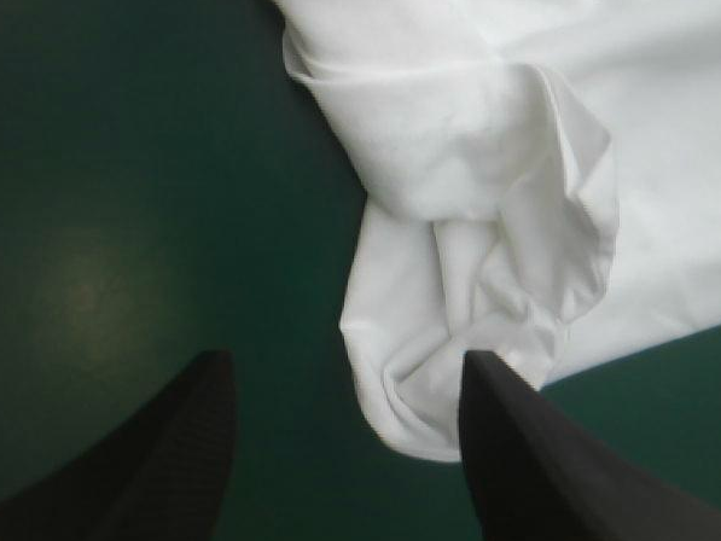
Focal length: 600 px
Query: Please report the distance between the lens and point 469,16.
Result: 0.22 m
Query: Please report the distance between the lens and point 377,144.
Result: 0.21 m
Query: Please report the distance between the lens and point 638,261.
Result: 0.24 m
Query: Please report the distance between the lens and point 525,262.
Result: 0.22 m
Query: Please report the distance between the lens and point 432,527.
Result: 0.26 m
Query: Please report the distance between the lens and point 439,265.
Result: 0.24 m
